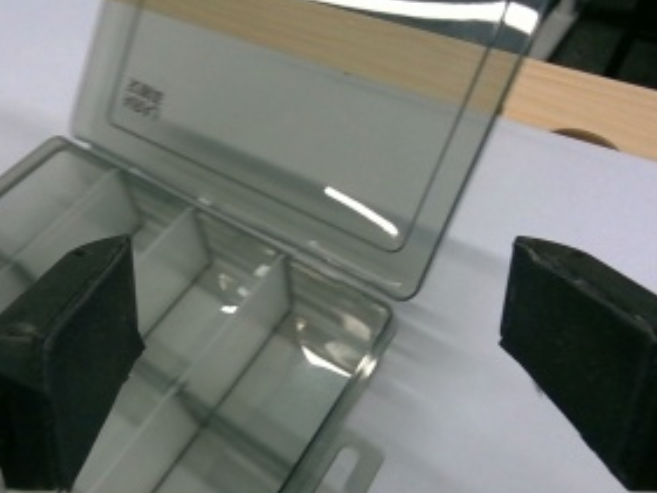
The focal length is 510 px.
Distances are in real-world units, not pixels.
Length of the straight line joining pixel (239, 314) and pixel (57, 115)? Tell me briefly.
Answer:
Straight line: 23.1 cm.
Length of the straight line joining pixel (129, 87) and pixel (312, 424)? Tell me briefly.
Answer:
Straight line: 17.8 cm.
Length of the straight line joining pixel (153, 377) and pixel (8, 85)? Tell me briefly.
Answer:
Straight line: 27.0 cm.
depth from camera for pixel (57, 115)
Tell me briefly.
Answer:
Looks like 32.3 cm.
Depth-wise, pixel (8, 85) or pixel (129, 87): which comes first? Answer in a sentence.
Answer:
Pixel (129, 87) sits closer.
Which one's further back, pixel (239, 314) or pixel (197, 134)? Tell me briefly.
Answer:
Farther: pixel (197, 134)
